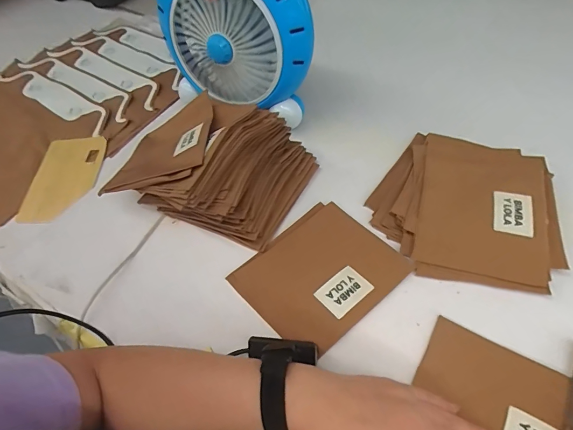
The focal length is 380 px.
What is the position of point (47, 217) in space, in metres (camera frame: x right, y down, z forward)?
(-0.373, 0.005, 0.575)

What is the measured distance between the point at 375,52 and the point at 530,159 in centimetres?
72.9

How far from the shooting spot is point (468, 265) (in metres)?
0.463

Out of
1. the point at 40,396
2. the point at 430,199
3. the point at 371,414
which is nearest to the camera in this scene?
the point at 40,396

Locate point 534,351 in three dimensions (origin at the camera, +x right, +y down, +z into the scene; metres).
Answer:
(0.252, 0.140, 0.412)

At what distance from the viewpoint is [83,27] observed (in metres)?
1.016

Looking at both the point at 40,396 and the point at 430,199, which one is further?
the point at 430,199

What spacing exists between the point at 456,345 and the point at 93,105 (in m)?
0.710

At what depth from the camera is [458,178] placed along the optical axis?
1.698ft

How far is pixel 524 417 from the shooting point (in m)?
0.366

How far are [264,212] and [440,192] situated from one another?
0.745 ft

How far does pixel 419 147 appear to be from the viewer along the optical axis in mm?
574

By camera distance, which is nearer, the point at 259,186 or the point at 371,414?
the point at 371,414

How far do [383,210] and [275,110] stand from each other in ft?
0.714

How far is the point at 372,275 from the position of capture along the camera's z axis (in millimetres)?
466

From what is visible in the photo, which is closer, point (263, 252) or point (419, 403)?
point (419, 403)

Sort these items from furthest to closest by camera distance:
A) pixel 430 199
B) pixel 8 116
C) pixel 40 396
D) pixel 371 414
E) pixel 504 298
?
1. pixel 8 116
2. pixel 430 199
3. pixel 504 298
4. pixel 371 414
5. pixel 40 396

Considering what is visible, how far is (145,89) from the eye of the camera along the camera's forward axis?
0.748 metres

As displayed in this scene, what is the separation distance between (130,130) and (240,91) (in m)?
0.237

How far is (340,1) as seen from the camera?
1.044 metres

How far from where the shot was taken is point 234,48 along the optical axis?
53.8 cm

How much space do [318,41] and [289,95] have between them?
2.002ft

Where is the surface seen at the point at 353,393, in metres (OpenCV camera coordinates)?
(0.054, 0.147, 0.322)
